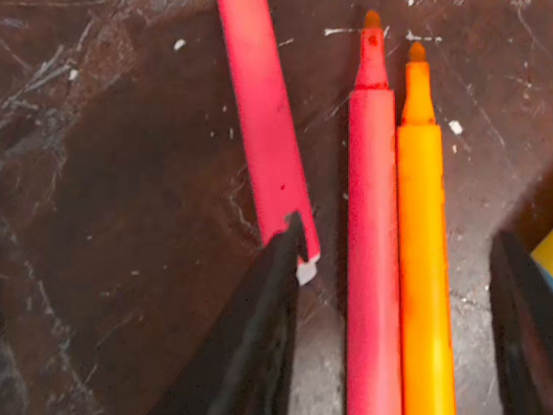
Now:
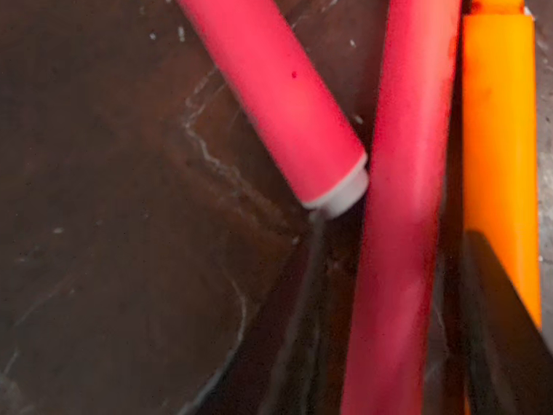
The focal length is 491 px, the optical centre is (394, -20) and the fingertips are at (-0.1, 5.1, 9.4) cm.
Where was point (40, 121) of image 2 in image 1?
[129, 192]
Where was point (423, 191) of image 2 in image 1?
[382, 244]
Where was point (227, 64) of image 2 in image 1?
[259, 155]
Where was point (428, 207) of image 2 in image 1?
[386, 256]
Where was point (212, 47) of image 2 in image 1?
[251, 143]
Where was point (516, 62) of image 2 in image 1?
[428, 158]
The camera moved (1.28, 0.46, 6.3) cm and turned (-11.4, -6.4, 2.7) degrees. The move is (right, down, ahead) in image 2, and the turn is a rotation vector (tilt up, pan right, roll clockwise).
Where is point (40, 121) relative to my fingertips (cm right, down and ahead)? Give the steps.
In image 1: (129, 192)
Lens distortion: small
Corrected for the turn = (129, 192) rotated by (11.4, 6.4, -2.7) degrees = (217, 86)
Parallax in x = 217 - 40 = 177 px
Pixels from centre = 217 - 394 = -177 px
Depth = (focal length * move right - pixels from centre * move ahead) / parallax = (491 * 1.28 - (-177) * 6.3) / 177 = (628.48 - (-1115.1)) / 177 = 1743.58 / 177 = 9.9 cm
Right of the camera: about -7.1 cm
Down from the camera: about 2.6 cm
Offset = (right, down, depth) - fingertips = (-7.1, 2.6, 9.9) - (-0.1, 5.1, 9.4) = (-7.0, -2.5, 0.5) cm
Would the fingertips close on that exact spot? no
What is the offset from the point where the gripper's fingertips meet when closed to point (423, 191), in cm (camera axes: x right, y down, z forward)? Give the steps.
In image 1: (382, 244)
Lens distortion: small, but non-square pixels can throw off triangulation
Depth: about 9.6 cm
Right of the camera: about 0.6 cm
Down from the camera: about 3.8 cm
Offset = (right, down, depth) - fingertips = (0.6, 3.8, 9.6) - (-0.1, 5.1, 9.4) = (0.7, -1.3, 0.2) cm
Would the fingertips close on that exact spot? maybe
